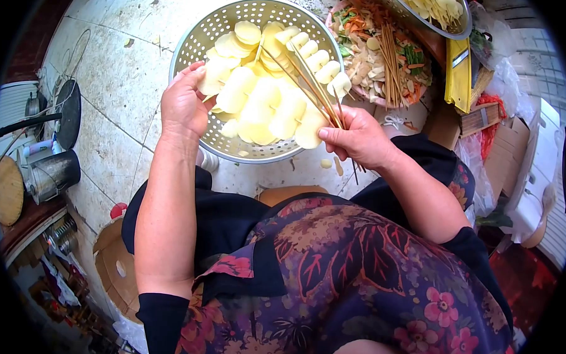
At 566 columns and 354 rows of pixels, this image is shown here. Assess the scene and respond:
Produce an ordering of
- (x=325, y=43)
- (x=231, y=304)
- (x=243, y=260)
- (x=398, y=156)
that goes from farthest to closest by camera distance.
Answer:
1. (x=325, y=43)
2. (x=398, y=156)
3. (x=243, y=260)
4. (x=231, y=304)

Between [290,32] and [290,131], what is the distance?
0.775 ft

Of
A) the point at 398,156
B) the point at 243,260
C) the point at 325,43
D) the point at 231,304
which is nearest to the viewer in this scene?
the point at 231,304

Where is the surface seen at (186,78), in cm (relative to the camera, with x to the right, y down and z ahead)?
(-13.1, -13.1, 21.1)

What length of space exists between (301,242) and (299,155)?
510 mm

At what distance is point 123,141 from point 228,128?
0.65m

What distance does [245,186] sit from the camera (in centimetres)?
72.2

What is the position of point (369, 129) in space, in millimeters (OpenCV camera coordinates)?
(113, -62, 230)

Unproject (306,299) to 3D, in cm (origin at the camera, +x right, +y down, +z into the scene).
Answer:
(2.4, 12.6, 16.9)

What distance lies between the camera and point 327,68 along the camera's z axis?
0.34 metres

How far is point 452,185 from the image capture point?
24.3 centimetres

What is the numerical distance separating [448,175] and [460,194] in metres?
0.04

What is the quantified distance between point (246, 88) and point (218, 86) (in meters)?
0.04

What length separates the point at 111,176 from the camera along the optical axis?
68.5cm

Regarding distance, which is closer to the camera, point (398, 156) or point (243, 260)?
point (243, 260)

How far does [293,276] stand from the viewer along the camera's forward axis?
183 mm

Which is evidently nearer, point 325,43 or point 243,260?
point 243,260

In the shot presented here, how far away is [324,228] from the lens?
0.720 ft

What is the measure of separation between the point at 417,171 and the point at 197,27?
446mm

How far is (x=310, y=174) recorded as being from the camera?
723 millimetres

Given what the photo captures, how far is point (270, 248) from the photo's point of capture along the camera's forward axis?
227 mm

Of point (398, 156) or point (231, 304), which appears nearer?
point (231, 304)

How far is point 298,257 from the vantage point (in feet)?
0.64
